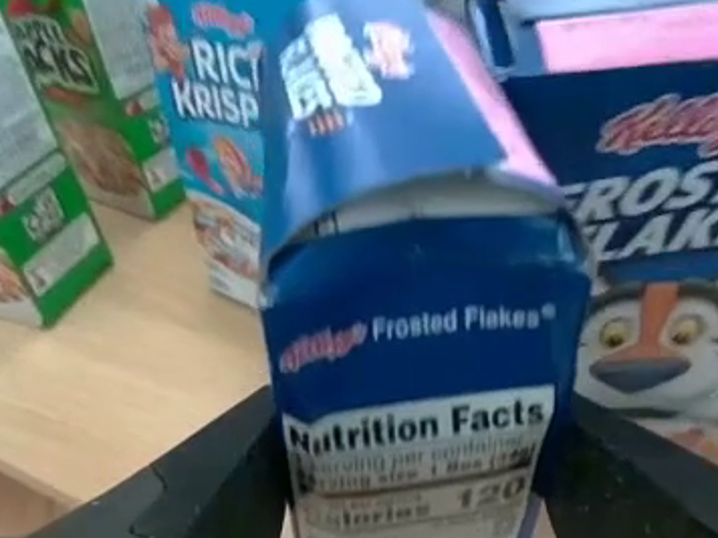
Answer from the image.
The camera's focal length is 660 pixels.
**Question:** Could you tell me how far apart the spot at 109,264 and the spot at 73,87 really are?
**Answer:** 7.2 cm

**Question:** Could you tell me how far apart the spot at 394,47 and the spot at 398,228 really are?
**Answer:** 3.0 cm

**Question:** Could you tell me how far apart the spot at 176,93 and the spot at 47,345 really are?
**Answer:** 10.7 cm

